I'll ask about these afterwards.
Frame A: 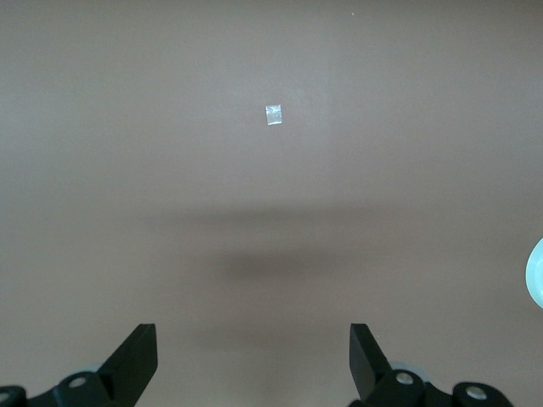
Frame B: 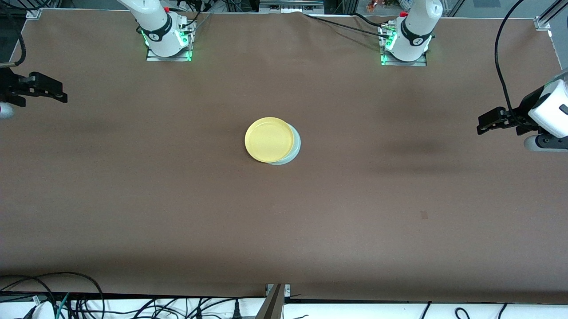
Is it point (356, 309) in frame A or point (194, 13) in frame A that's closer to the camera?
point (194, 13) in frame A
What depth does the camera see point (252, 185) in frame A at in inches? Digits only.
21.9
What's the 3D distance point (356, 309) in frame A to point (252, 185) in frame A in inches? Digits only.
11.5
